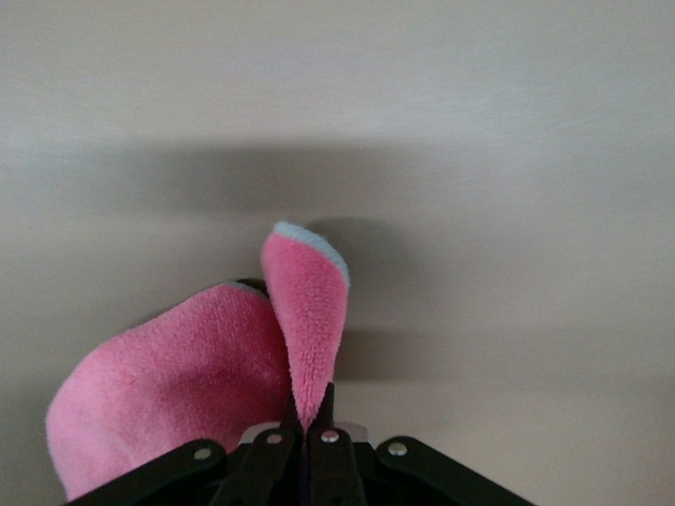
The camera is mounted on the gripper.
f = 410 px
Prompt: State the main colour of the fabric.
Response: The fabric is mainly pink.

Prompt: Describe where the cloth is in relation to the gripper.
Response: The cloth is pinched between the gripper's jaws.

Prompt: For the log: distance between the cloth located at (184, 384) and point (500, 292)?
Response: about 14.4 centimeters

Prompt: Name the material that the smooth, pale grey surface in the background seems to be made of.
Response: Brushed metal

